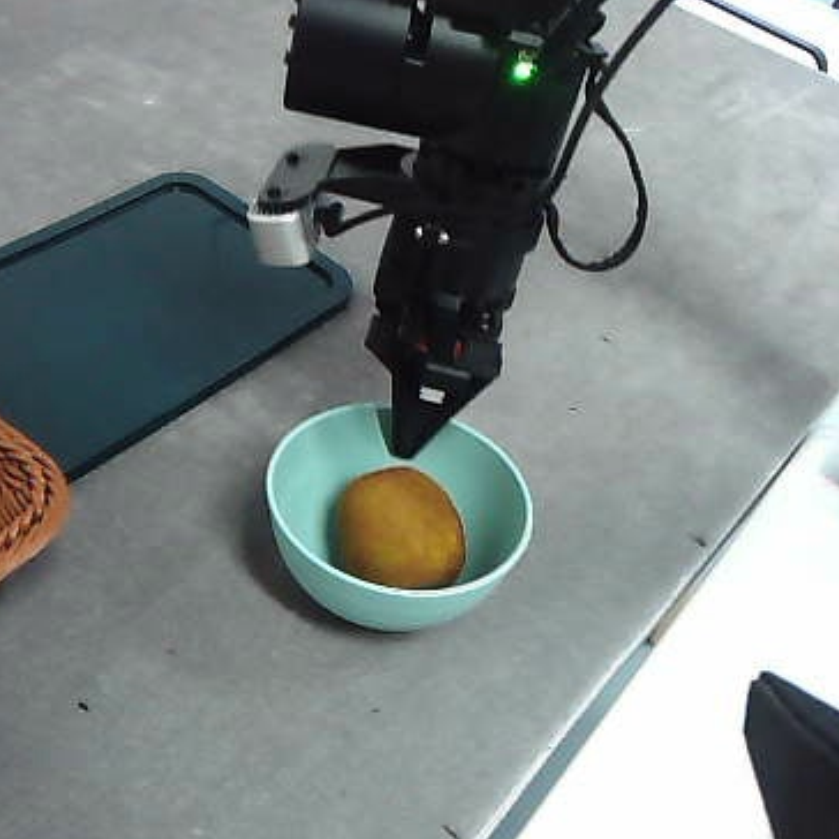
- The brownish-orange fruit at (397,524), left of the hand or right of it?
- Right
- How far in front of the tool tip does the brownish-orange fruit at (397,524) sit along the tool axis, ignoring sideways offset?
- 12.5 inches
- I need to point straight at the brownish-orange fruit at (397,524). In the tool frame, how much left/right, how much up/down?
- Right 0.6 inches and down 4.7 inches
